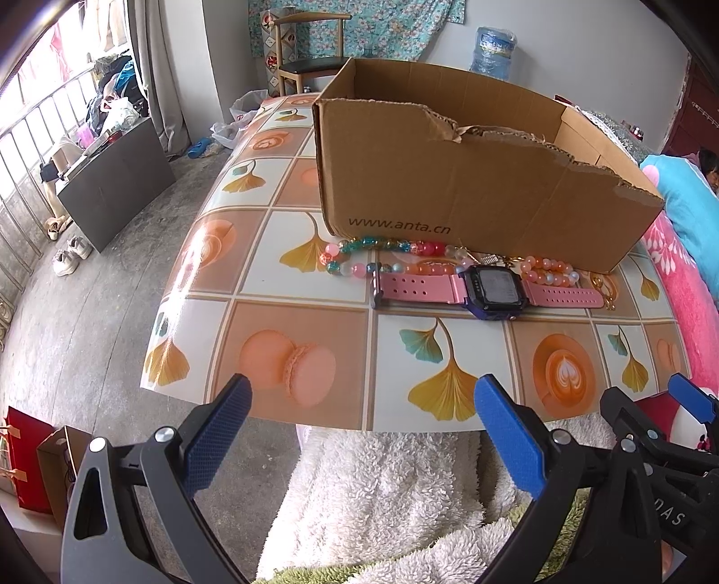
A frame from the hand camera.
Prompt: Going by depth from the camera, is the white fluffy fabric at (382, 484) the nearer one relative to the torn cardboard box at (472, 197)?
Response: no

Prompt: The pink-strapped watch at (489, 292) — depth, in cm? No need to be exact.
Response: It's about 17 cm away.

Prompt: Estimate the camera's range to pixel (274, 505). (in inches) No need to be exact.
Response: It's about 19 in away.

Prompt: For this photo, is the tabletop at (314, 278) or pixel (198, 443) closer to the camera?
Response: Pixel (198, 443) is closer.

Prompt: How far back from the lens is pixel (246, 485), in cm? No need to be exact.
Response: Depth: 49 cm.

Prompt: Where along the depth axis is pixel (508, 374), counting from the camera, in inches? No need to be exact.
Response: 6 in from the camera.

